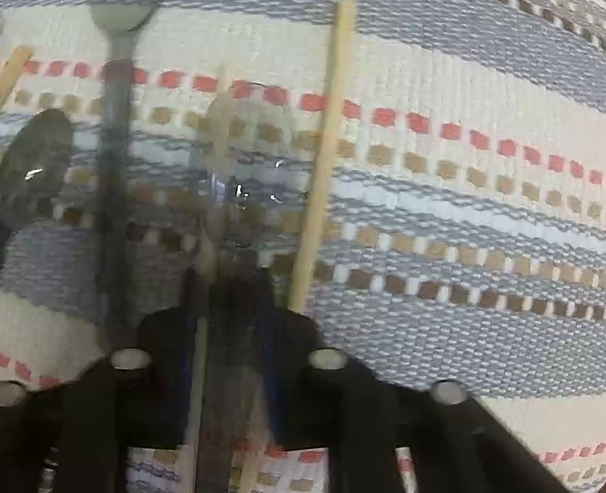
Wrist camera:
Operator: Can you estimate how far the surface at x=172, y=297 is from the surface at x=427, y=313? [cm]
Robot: 8.9 cm
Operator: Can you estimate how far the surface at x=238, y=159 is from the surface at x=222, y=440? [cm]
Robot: 10.2 cm
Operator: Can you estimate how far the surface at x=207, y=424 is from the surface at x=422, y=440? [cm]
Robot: 8.7 cm
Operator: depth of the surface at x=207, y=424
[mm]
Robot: The depth is 134 mm.
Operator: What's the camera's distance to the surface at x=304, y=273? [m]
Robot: Somewhere near 0.133 m.
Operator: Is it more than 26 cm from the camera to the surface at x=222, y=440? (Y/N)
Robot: N
